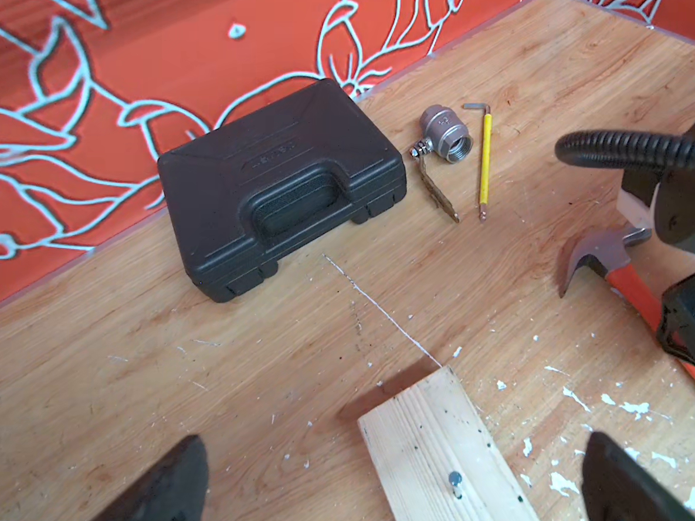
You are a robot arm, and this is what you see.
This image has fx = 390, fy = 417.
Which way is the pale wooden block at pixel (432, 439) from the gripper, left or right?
Right.
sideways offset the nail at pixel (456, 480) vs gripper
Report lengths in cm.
It's 3.7 cm right.
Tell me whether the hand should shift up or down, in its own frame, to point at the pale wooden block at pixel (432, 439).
You'd move down.
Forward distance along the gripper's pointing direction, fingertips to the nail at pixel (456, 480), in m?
About 0.085 m, forward only.
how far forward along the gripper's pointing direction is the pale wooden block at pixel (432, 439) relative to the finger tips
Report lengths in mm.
120 mm along the approach axis.
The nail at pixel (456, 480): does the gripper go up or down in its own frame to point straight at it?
The gripper should go down.
